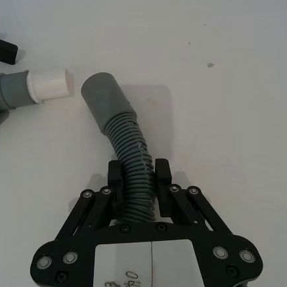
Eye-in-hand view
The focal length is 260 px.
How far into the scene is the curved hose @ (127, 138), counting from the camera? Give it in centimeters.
16.4 centimeters.
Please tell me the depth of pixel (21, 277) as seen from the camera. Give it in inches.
5.6 inches.
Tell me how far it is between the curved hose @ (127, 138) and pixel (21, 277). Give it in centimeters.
10.2 centimeters.
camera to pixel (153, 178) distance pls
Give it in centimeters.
16.2 centimeters.
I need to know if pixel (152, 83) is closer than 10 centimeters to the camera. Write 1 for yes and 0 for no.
0
